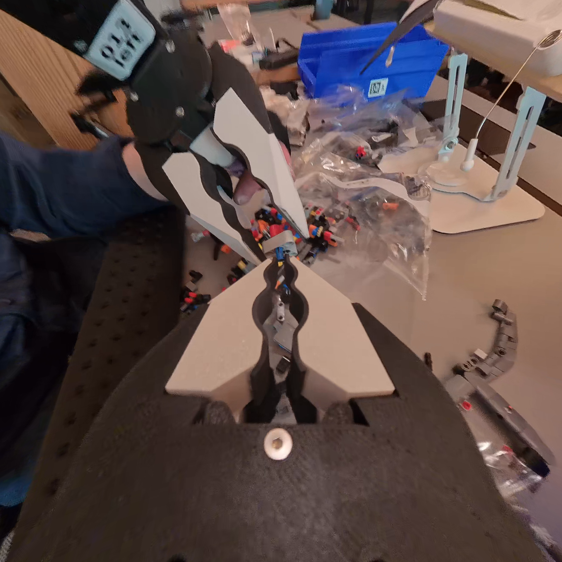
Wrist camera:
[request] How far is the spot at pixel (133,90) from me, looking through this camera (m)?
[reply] 0.164 m
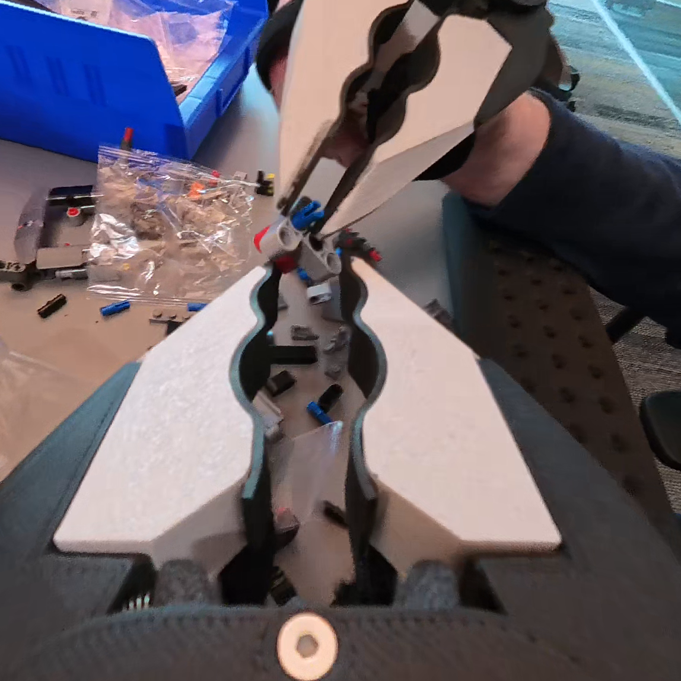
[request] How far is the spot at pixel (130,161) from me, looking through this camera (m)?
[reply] 0.261 m
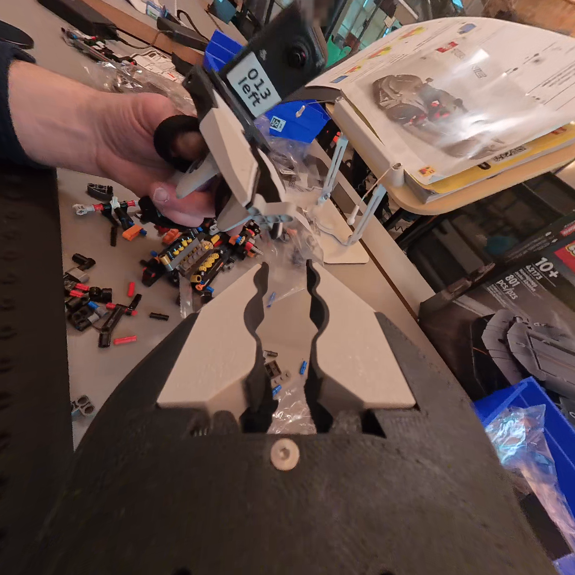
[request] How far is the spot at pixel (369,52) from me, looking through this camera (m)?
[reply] 0.510 m
